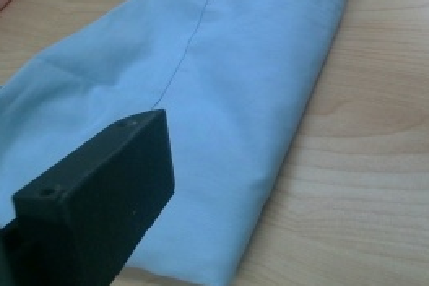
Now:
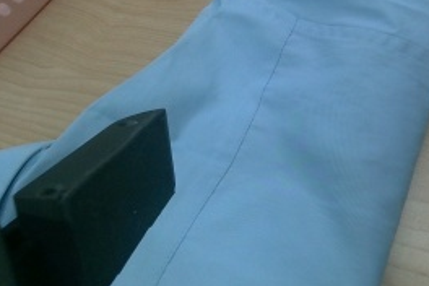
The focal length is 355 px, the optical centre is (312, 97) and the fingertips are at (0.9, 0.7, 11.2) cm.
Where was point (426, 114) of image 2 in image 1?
[321, 46]
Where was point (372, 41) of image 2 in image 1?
out of view
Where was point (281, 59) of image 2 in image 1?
[204, 15]
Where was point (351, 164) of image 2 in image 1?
[261, 90]
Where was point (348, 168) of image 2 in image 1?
[258, 93]
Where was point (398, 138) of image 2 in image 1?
[294, 63]
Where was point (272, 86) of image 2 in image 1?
[196, 37]
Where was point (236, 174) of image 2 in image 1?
[165, 105]
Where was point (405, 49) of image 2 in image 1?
out of view
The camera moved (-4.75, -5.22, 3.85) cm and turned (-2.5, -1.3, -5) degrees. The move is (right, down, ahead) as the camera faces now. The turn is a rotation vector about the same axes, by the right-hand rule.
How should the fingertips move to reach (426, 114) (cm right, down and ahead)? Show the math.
Same point in image 1: (321, 46)
Lens distortion: small
Corrected for the turn = (321, 46) rotated by (2.5, 1.3, 5) degrees = (334, 31)
Shift in x = 334 - 426 = -92 px
Pixels from centre = 334 - 312 = 22 px
Depth = (focal length * move right - pixels from centre * move ahead) / shift = (355 * (-4.75) - 22 * 3.85) / (-92) = (-1686.25 - 84.7) / (-92) = -1770.95 / (-92) = 19.2 cm
Right of the camera = (x - centre x) * depth / focal length = (426 - 312) * 19.2 / 355 = 6.2 cm
Down from the camera = (y - centre y) * depth / focal length = (114 - 97) * 19.2 / 355 = 0.9 cm
Offset = (right, down, depth) - fingertips = (6.2, 0.9, 19.2) - (0.9, 0.7, 11.2) = (5.3, 0.2, 8.0) cm
Between the fingers? no
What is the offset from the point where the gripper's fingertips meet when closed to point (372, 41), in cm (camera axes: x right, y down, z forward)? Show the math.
Same point in image 1: out of view, so can't triangulate
Depth by eye: about 19.9 cm
Right of the camera = (x - centre x) * depth / focal length = (372 - 312) * 19.9 / 355 = 3.4 cm
Down from the camera = (y - centre y) * depth / focal length = (41 - 97) * 19.9 / 355 = -3.1 cm
Offset = (right, down, depth) - fingertips = (3.4, -3.1, 19.9) - (0.9, 0.7, 11.2) = (2.5, -3.8, 8.7) cm
Between the fingers? no
